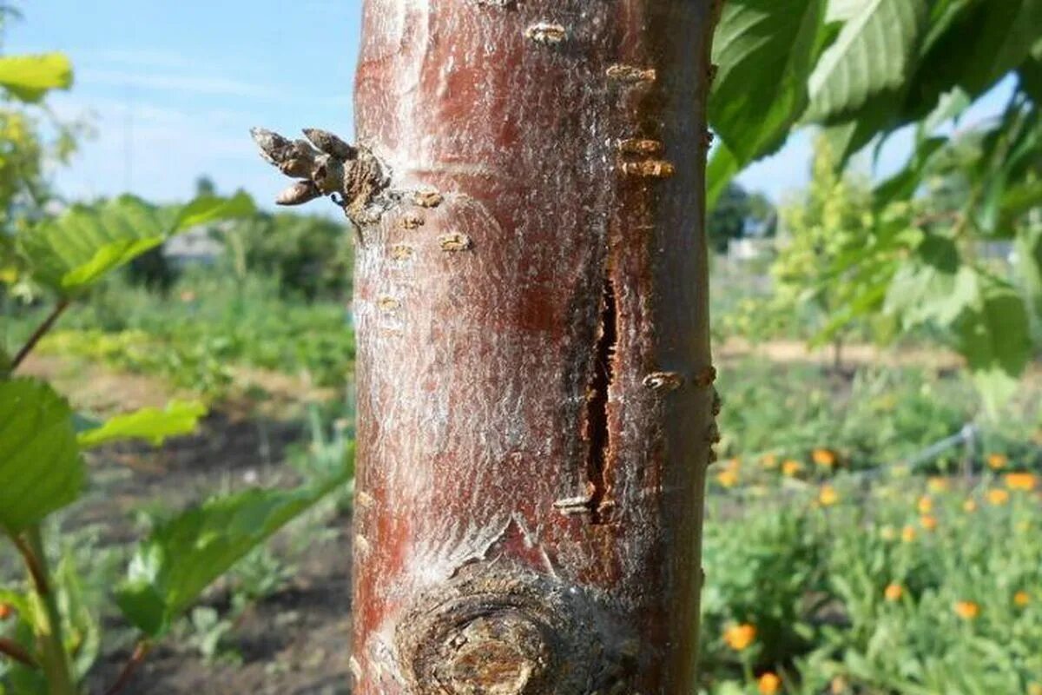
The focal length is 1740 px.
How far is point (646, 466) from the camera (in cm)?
30.5
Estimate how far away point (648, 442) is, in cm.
30.5
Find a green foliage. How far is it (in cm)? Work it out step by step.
Position in the image: (111, 236)
Edges: (26, 261), (249, 199)
Size in pixels = √((249 - 26)² + (261 - 199)²) = 231 px
Actual size ≈ 6.6 cm
Depth = focal length × actual size / size in pixels = 1740 × 6.6 / 231 = 49.7 cm
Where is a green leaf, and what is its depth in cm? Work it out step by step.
Position in the image: (207, 548)
Edges: (120, 606), (351, 453)
Size in pixels = √((351 - 120)² + (606 - 453)²) = 277 px
Actual size ≈ 7.6 cm
Depth = focal length × actual size / size in pixels = 1740 × 7.6 / 277 = 47.7 cm
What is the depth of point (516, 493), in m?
0.301
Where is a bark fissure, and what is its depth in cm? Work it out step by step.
Position in the image: (600, 406)
Edges: (594, 522), (609, 278)
Size in pixels = √((609 - 594)² + (522 - 278)²) = 244 px
Actual size ≈ 4.3 cm
Depth = focal length × actual size / size in pixels = 1740 × 4.3 / 244 = 30.7 cm
